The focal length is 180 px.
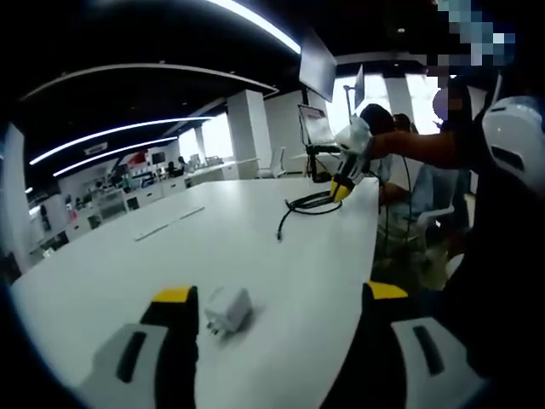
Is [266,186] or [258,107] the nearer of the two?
[266,186]

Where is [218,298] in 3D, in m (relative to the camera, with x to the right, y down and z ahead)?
(-0.062, 0.100, 0.166)

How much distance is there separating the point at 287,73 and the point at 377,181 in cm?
439.3

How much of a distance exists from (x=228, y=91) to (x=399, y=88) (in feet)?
14.664

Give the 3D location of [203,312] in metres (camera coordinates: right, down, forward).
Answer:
(-0.094, 0.137, 0.186)

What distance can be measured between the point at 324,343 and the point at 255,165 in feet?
14.086

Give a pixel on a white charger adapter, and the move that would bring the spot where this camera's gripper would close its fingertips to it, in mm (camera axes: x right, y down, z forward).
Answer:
(229, 310), offset (-44, 54, 28)

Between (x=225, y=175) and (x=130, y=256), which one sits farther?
(x=225, y=175)

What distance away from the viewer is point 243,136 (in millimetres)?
4430

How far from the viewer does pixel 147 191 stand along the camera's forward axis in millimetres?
2093

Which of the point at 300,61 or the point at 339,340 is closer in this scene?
the point at 339,340

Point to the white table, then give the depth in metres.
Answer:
(129, 272), 0.269 metres

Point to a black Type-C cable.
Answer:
[309, 204]

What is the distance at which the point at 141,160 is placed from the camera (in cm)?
525.7

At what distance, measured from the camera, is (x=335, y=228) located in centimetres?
35.1

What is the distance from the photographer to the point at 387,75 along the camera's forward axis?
9.780 feet

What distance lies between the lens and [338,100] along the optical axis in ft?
13.009

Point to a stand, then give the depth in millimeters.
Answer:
(313, 128), 942 millimeters

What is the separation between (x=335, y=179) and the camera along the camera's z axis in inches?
16.73

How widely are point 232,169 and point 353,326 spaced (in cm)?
347.8

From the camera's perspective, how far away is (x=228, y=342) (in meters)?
0.143
